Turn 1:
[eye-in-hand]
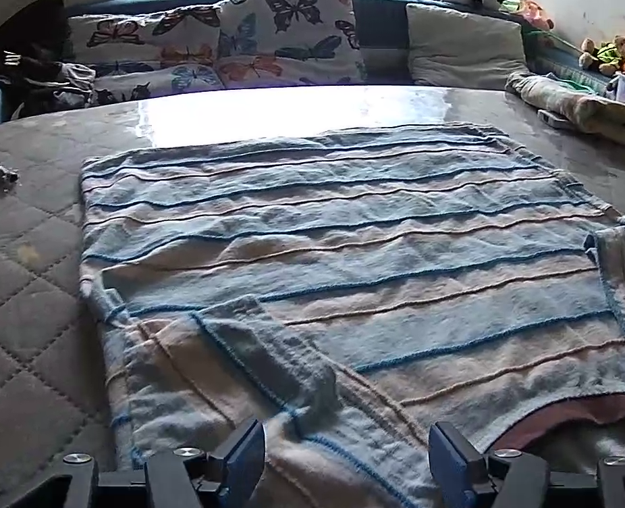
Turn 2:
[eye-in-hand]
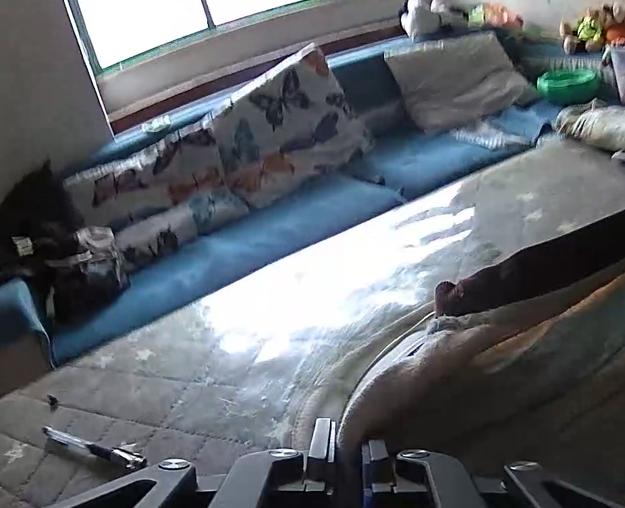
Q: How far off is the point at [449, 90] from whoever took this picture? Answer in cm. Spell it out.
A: One hundred ninety-eight centimetres.
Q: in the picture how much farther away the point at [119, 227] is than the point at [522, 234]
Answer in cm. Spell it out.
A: One hundred twenty centimetres.
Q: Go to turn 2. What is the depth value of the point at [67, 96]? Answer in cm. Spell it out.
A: One hundred seventy-one centimetres.
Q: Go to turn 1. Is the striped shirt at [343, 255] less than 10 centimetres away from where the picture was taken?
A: No.
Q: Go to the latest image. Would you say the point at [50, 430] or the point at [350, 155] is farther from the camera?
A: The point at [350, 155].
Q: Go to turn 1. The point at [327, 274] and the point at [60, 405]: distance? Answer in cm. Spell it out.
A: Sixteen centimetres.
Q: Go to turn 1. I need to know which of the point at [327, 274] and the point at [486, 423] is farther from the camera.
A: The point at [327, 274].
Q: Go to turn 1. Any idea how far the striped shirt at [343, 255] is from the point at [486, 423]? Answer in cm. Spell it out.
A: Fourteen centimetres.
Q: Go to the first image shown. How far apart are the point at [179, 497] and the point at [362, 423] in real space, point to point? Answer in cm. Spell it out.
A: Twelve centimetres.
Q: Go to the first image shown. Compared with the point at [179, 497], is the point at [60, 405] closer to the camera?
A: No.
